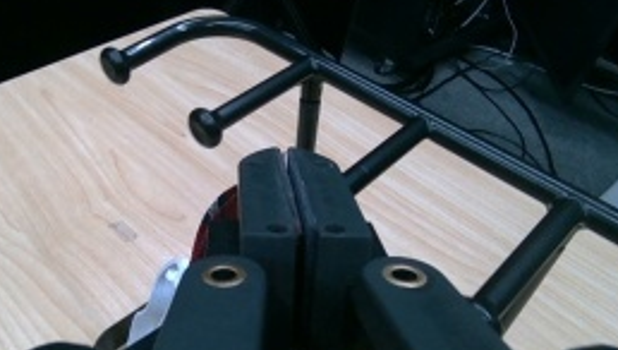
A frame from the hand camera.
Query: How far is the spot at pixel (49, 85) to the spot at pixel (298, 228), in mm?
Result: My estimate is 464mm.
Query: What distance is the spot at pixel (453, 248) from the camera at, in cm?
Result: Maybe 37.9cm.
